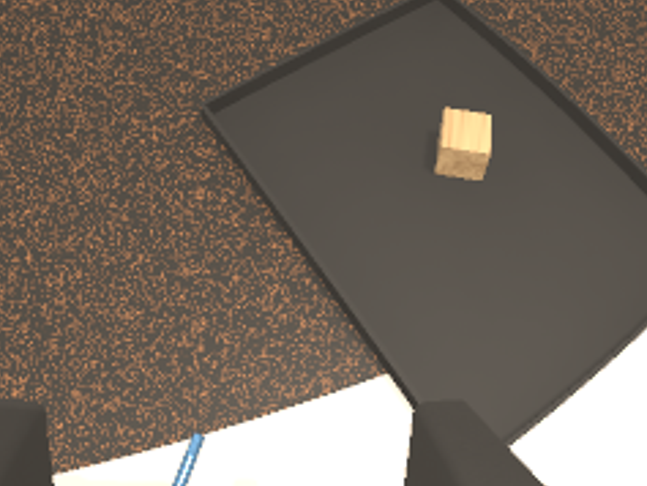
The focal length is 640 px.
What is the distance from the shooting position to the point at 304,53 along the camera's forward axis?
361 millimetres

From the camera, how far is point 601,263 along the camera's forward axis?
30.8 cm

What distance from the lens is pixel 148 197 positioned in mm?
336

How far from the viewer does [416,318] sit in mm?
298

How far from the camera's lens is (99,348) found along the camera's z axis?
0.973 ft

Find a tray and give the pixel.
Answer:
[446,247]

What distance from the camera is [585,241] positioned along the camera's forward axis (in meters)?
0.31

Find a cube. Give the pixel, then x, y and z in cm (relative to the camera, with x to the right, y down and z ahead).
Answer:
(465, 143), at (7.1, -4.8, 31.2)

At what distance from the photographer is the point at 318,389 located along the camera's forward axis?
28.8 cm

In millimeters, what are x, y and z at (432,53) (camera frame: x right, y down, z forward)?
(68, -113, 374)

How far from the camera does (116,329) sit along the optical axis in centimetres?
30.1
